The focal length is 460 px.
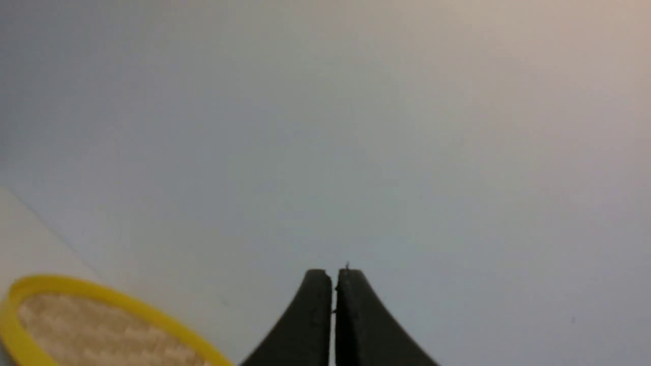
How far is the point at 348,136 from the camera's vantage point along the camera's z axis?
1.735 ft

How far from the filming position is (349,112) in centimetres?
52.6

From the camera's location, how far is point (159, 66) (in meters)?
0.55

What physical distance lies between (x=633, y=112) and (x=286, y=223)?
0.40 m

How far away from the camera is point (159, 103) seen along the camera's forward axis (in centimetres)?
55.2

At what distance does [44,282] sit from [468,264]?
45.6 cm

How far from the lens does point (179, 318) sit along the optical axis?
1.883 feet

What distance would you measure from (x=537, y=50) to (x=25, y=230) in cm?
63.7

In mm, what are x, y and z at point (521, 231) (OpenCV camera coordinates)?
(217, 47, 517)

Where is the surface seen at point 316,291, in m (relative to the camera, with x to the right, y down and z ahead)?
(-0.002, 0.022, 0.101)

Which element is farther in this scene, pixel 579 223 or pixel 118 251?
pixel 118 251

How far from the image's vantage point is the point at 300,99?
1.742 ft

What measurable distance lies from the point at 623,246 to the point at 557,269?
0.07 metres

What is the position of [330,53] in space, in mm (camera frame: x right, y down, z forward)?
(3, -154, 521)

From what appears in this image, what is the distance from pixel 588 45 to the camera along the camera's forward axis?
0.49 meters

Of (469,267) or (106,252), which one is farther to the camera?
(106,252)

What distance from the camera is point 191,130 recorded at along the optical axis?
55.1cm

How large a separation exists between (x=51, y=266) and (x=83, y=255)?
0.121 ft

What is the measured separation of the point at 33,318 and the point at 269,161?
284 mm

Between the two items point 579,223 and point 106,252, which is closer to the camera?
point 579,223

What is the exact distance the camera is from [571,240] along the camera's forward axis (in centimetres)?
51.2
